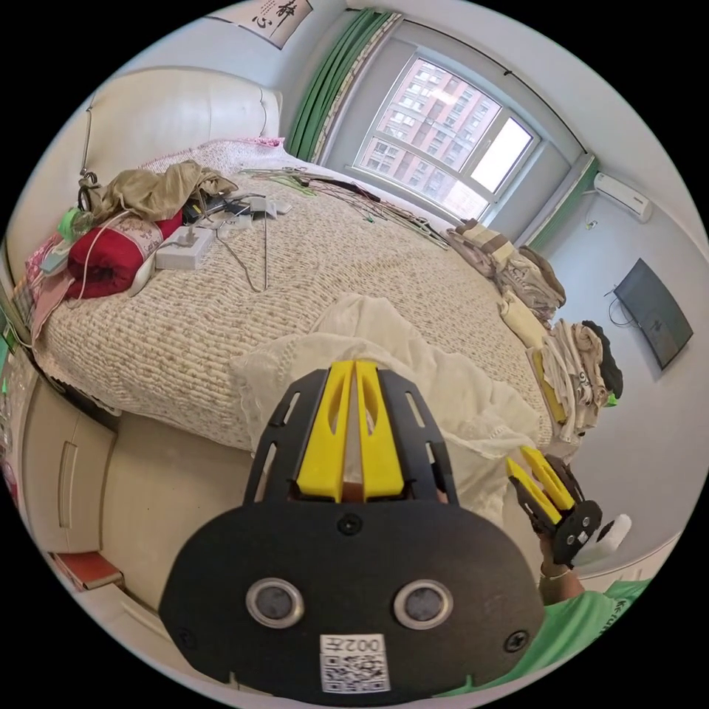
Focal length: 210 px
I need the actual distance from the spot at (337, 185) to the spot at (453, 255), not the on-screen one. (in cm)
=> About 77.9 cm
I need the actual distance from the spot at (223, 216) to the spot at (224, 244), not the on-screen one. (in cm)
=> About 16.0 cm
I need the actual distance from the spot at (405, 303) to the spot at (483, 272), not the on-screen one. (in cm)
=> About 82.6 cm
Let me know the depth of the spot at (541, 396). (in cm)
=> About 52.8 cm
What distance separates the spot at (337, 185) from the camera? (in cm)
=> About 96.1 cm
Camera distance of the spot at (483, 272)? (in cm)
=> About 97.4 cm
